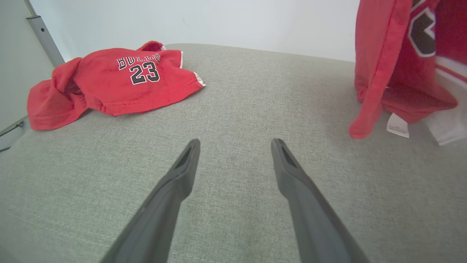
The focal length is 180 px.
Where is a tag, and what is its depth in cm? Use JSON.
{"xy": [396, 127], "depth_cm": 23.0}
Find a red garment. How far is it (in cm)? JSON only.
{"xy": [120, 81], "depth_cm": 23.1}
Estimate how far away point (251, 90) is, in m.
0.27
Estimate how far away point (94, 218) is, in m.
0.16
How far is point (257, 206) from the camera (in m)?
0.17
